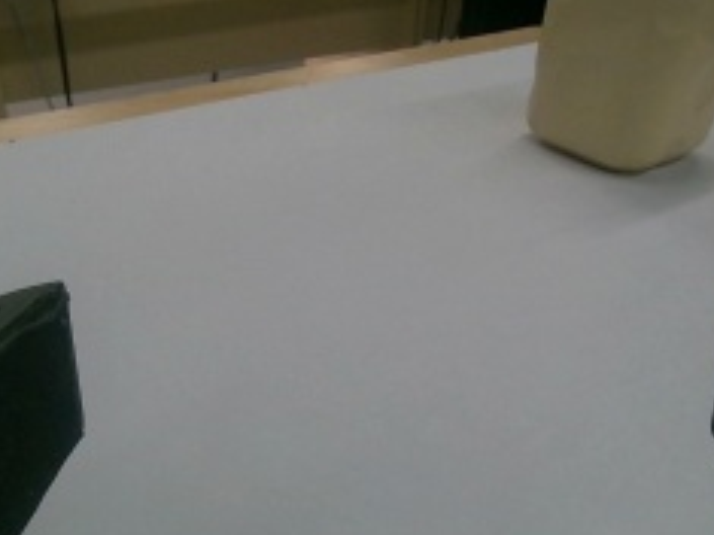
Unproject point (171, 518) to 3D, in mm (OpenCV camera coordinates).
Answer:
(-49, 66, 169)

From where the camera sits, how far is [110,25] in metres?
1.42

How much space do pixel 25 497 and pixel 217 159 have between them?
0.992 ft

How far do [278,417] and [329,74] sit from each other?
1.328 feet

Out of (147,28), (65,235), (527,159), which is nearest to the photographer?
(65,235)

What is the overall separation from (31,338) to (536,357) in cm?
18.6

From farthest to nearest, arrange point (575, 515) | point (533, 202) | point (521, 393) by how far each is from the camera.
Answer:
point (533, 202) → point (521, 393) → point (575, 515)

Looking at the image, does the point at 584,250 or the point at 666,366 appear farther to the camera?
the point at 584,250

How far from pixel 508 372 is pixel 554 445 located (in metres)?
0.03

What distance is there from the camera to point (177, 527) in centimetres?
16.7

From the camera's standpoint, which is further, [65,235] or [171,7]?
[171,7]

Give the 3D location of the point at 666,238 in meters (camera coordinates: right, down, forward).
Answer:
(0.141, -0.013, 0.308)

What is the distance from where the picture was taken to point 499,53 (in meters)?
0.57

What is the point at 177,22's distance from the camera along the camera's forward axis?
1.49 meters

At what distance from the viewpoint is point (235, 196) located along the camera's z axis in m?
0.33

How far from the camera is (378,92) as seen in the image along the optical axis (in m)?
0.47

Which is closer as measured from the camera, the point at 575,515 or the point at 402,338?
the point at 575,515

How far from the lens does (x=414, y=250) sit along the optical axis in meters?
0.29

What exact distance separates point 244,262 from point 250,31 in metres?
1.43

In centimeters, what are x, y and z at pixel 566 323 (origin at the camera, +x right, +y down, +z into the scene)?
(7.8, 2.1, 25.0)

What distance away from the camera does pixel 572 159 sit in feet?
1.25

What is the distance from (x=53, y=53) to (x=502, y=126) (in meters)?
1.28

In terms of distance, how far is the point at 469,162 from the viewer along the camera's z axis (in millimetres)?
370
